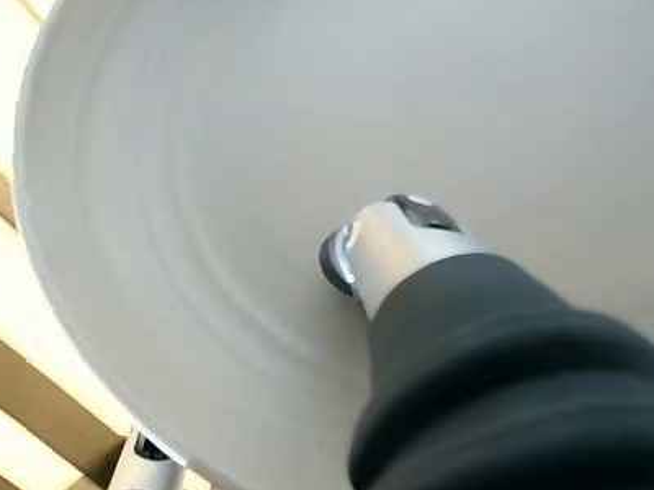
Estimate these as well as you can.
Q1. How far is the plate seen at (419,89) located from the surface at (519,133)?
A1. 3.0 cm.

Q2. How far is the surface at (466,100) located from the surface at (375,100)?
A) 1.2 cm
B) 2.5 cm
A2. B) 2.5 cm

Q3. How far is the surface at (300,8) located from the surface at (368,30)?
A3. 2.1 cm.

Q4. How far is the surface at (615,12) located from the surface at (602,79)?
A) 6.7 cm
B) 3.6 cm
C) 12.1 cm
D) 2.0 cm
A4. D) 2.0 cm

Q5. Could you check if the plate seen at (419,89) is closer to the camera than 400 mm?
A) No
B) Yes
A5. B) Yes

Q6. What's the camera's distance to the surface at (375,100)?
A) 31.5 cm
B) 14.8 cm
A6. B) 14.8 cm

